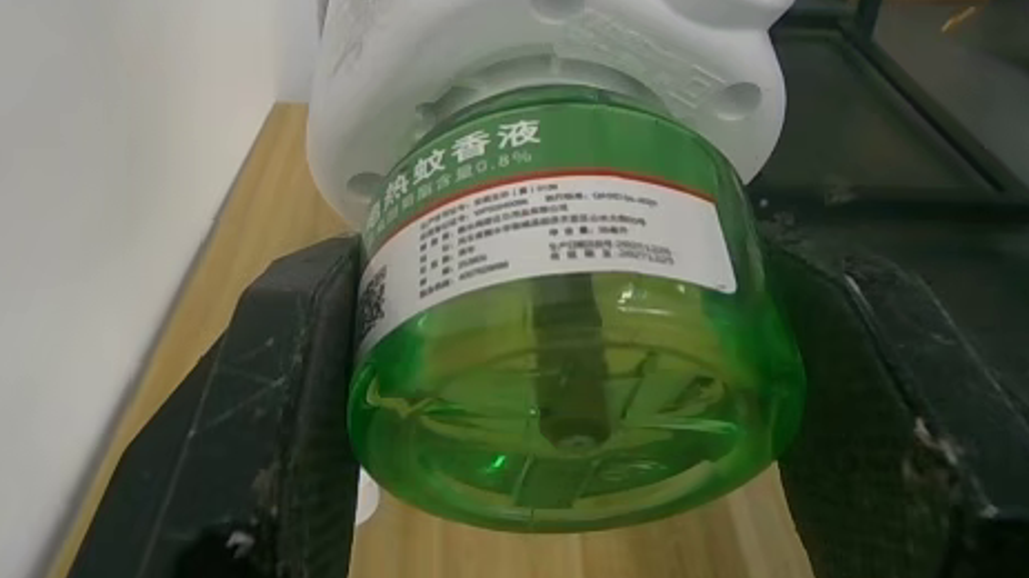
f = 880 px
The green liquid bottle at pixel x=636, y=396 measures 3.6 centimeters across.
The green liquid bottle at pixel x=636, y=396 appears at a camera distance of 7.0 centimeters.
